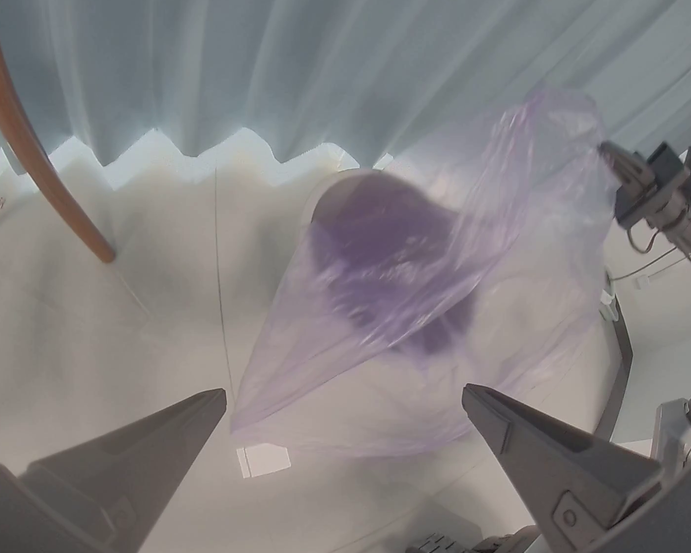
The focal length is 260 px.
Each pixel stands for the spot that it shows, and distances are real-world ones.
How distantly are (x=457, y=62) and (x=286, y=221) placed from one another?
0.441m

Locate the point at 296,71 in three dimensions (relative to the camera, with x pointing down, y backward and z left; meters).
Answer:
(-0.336, -0.339, 0.079)

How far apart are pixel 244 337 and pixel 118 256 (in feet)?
0.825

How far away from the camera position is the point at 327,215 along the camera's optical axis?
26.8 centimetres

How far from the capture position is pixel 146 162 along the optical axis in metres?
0.397

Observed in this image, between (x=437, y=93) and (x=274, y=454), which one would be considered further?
(x=437, y=93)

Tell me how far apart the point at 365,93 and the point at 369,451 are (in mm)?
688

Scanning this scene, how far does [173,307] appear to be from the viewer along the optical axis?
1.131 ft

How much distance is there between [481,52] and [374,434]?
30.61 inches

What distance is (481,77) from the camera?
0.425 m

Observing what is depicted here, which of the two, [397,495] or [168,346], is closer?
[168,346]

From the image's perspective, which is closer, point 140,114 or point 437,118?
point 140,114

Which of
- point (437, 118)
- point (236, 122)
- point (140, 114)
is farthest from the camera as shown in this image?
point (437, 118)

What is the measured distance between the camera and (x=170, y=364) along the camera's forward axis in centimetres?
31.5

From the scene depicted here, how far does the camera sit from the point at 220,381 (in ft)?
1.113

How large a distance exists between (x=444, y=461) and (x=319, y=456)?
0.883 feet

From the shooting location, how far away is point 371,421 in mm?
401

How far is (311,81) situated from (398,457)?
654 millimetres

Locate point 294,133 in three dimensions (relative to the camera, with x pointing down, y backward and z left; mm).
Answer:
(-265, -425, 93)

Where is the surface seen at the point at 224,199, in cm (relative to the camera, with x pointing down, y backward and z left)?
(-14.8, -44.6, 23.4)

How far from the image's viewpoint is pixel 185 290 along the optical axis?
36.1cm

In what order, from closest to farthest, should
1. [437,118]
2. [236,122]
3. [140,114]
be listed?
[140,114]
[236,122]
[437,118]

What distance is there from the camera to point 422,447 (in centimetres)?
42.6
